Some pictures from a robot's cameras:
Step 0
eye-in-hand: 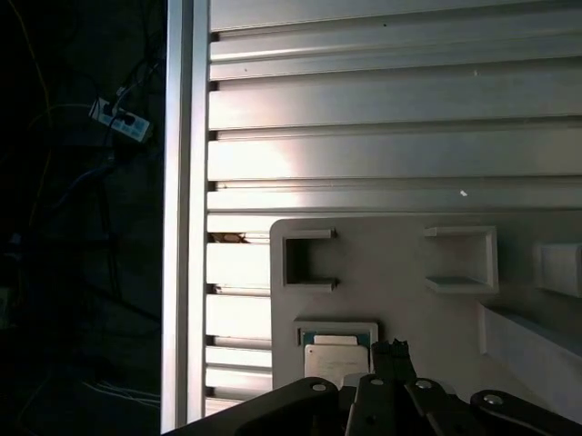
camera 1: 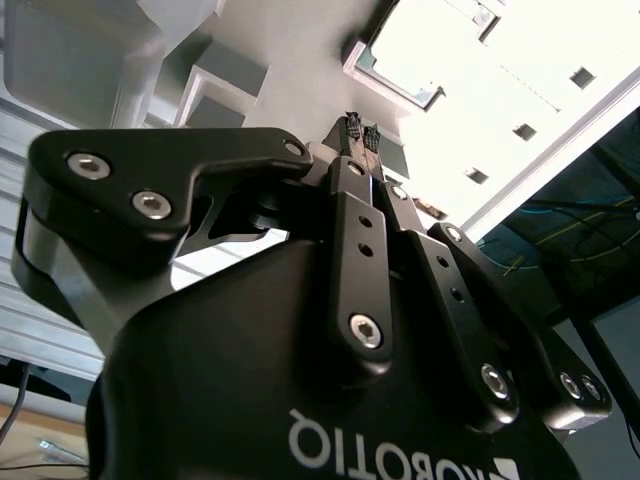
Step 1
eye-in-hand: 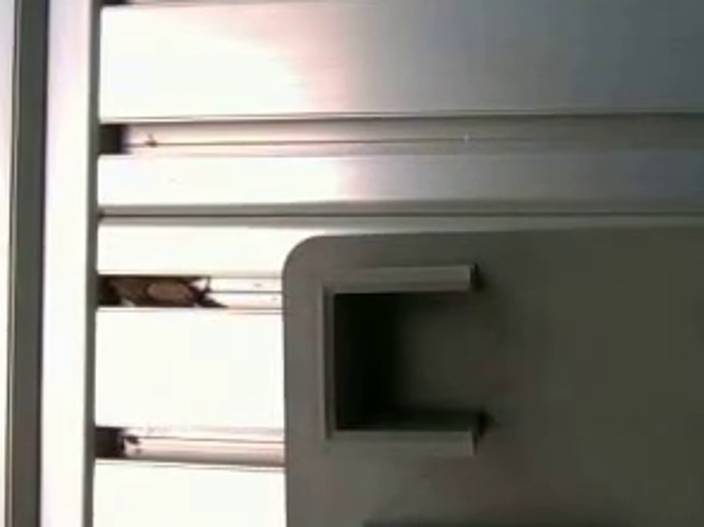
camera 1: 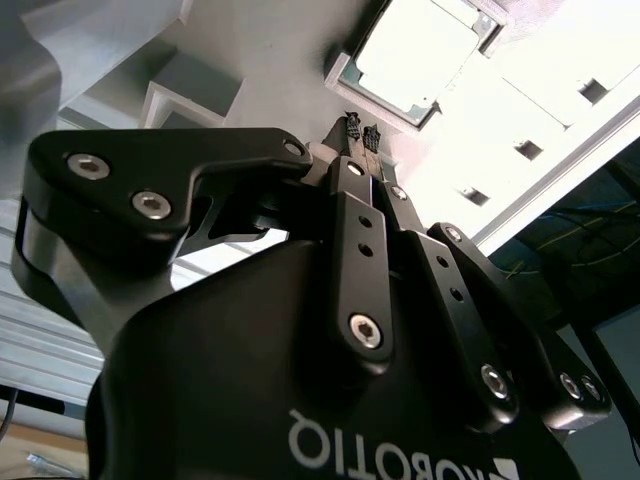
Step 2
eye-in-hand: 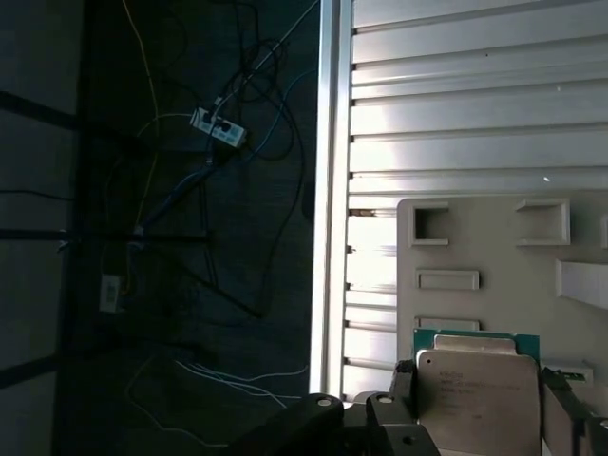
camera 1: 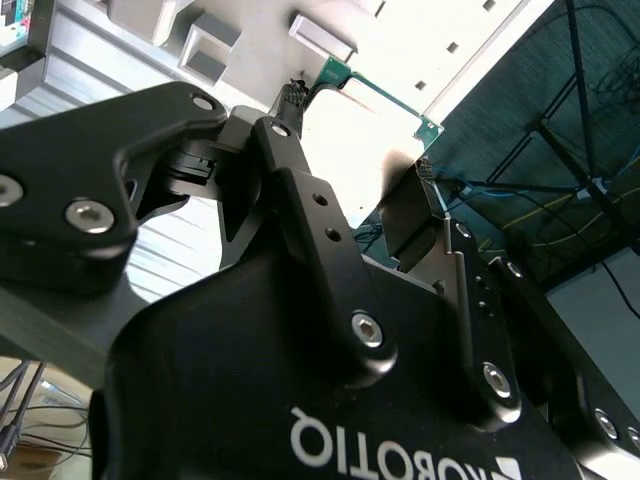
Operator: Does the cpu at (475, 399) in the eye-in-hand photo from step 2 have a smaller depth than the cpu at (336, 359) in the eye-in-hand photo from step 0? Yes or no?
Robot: Yes
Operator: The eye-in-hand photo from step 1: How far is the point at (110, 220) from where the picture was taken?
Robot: ~24.7 centimeters
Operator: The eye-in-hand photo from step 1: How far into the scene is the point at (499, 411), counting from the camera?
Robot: ~21.8 centimeters
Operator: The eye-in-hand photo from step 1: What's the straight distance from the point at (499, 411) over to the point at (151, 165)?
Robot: ~10.8 centimeters
